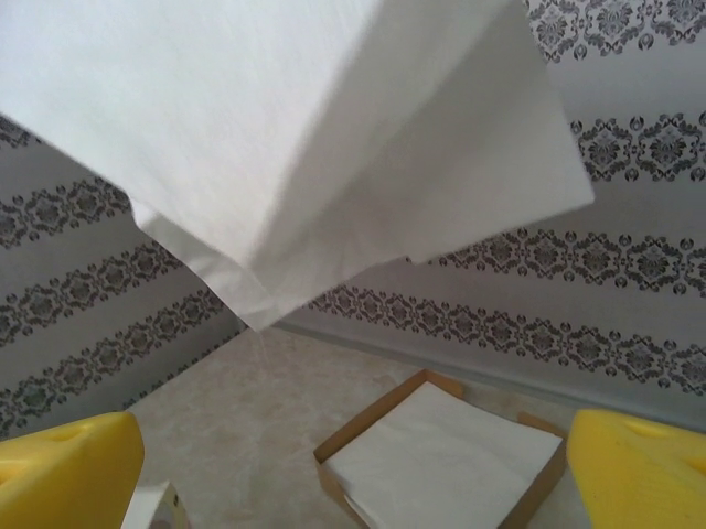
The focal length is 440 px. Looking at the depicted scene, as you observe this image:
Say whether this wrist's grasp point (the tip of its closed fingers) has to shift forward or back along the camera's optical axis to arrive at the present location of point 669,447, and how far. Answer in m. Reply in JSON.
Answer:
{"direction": "back", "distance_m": 0.021}

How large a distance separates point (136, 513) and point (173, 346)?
706 mm

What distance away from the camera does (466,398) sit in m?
0.639

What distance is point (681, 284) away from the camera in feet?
1.634

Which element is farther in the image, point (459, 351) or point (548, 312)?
point (459, 351)

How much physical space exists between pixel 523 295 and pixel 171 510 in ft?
1.728

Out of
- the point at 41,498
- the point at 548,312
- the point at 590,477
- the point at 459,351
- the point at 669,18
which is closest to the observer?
the point at 41,498

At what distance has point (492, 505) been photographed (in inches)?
16.56

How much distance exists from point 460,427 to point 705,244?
1.126 feet

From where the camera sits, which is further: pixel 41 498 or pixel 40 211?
pixel 40 211

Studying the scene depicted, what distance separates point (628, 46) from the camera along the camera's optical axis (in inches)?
17.46

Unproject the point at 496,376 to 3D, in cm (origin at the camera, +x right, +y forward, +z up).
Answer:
(22.5, 67.8, -16.8)

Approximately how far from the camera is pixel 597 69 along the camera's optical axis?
46.6cm

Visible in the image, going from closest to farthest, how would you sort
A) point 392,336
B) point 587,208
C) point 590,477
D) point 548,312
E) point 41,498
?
point 41,498, point 590,477, point 587,208, point 548,312, point 392,336

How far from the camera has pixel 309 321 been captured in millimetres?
907

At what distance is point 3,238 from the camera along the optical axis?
2.053 feet

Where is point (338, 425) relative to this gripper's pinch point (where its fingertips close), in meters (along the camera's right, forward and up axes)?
(-0.022, 0.531, -0.191)

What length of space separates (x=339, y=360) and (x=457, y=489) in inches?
14.31

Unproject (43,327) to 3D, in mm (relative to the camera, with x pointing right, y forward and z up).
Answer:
(-491, 681, -93)

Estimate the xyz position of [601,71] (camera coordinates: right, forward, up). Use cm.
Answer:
(26.9, 46.4, 21.4)

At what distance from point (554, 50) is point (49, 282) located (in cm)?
78.1

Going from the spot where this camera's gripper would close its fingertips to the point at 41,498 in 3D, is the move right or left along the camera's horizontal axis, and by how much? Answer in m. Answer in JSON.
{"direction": "left", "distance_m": 0.048}

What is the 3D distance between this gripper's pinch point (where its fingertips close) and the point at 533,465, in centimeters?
45.4

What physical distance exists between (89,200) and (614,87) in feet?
2.513

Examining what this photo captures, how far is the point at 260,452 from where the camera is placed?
0.599m

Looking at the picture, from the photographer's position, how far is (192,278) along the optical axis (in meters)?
0.889

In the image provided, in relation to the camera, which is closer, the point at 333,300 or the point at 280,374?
the point at 280,374
